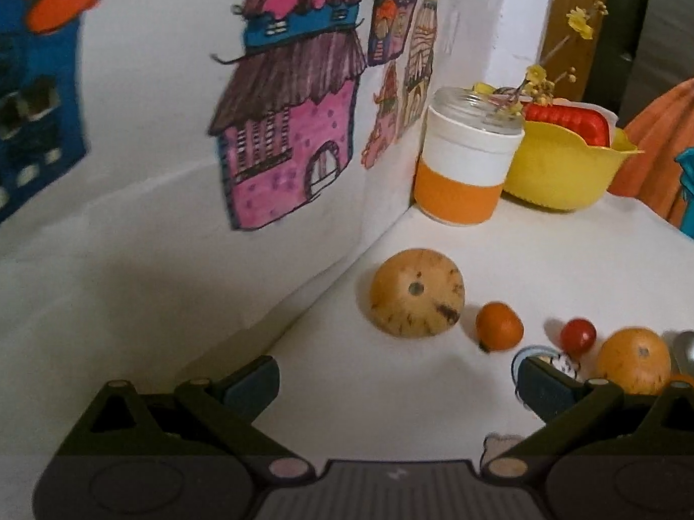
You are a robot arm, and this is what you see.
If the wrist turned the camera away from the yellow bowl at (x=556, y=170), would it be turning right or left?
left
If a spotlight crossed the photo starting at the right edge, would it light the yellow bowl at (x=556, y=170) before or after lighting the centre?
before
